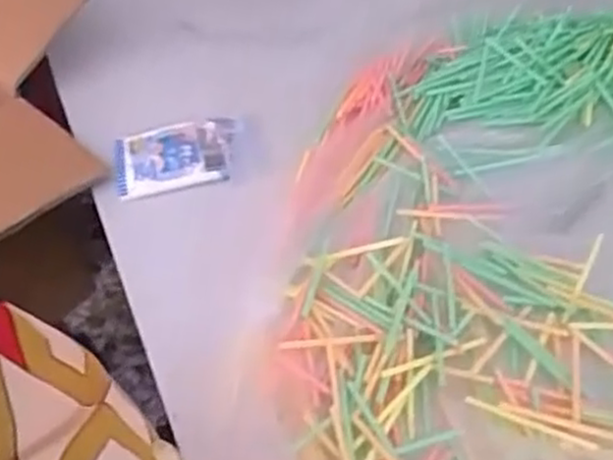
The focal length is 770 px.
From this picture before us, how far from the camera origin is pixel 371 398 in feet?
1.332

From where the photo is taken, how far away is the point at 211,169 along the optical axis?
0.536 metres

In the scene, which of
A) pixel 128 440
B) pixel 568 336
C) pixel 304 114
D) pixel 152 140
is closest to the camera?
pixel 128 440

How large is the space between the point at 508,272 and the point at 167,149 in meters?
0.250

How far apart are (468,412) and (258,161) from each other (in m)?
0.237

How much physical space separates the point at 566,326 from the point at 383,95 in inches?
8.80

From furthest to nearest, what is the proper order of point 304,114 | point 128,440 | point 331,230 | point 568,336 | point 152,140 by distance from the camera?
point 304,114
point 152,140
point 331,230
point 568,336
point 128,440

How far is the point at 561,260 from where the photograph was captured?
0.462 meters

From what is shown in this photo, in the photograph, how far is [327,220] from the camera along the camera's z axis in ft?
1.689

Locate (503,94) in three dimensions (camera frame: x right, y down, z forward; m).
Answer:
(0.146, -0.100, 0.571)

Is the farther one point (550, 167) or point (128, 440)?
point (550, 167)

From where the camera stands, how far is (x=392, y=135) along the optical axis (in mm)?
550

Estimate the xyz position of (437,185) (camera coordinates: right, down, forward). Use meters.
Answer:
(0.088, -0.030, 0.518)

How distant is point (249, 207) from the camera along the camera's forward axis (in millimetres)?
534

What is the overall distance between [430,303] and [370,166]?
0.125m

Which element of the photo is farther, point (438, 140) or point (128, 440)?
point (438, 140)

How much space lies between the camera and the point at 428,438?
1.274 ft

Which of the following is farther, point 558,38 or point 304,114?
point 304,114

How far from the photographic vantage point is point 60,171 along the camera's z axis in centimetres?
56.4

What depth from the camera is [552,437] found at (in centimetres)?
38.3

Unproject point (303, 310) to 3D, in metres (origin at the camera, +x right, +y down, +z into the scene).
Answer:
(-0.002, 0.047, 0.447)

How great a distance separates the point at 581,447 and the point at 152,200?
12.29 inches

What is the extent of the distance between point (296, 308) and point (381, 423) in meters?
0.087
